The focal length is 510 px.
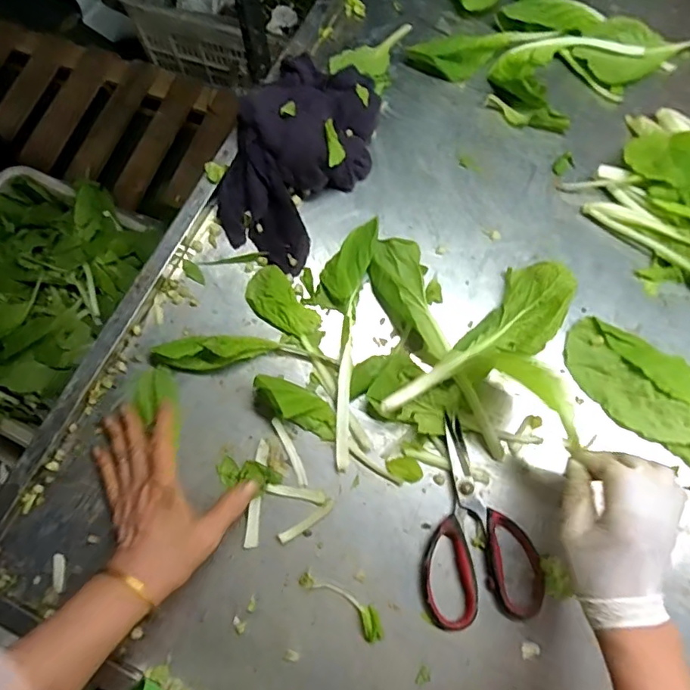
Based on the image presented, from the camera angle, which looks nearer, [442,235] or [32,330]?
[442,235]

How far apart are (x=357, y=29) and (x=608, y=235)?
38.9 cm

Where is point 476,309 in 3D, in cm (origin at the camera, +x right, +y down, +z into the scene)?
(13.7, -3.7, 53.3)

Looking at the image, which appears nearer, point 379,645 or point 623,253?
point 379,645

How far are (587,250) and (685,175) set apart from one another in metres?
0.114

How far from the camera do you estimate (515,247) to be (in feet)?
1.812

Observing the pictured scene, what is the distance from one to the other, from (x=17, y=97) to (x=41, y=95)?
72 mm

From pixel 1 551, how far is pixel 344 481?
1.035 ft

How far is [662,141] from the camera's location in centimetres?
55.2

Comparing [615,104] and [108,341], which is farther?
[615,104]

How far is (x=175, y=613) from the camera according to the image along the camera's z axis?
0.452m

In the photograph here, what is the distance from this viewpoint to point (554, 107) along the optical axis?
1.961ft

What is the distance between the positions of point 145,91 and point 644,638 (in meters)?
1.593

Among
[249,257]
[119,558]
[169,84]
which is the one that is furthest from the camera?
[169,84]

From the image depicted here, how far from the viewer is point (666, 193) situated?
0.532m

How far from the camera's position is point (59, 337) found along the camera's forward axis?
879mm

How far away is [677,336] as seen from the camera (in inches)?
20.77

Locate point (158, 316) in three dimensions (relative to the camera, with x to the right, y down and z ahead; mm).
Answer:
(-192, -29, 527)

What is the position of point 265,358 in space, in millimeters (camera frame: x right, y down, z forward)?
(-81, 14, 516)

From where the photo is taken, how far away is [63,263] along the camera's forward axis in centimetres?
87.8

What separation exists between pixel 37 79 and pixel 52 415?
1.368 m

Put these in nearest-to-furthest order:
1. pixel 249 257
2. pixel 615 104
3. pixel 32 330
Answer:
pixel 249 257
pixel 615 104
pixel 32 330

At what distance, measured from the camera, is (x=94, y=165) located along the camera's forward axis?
1.364 m
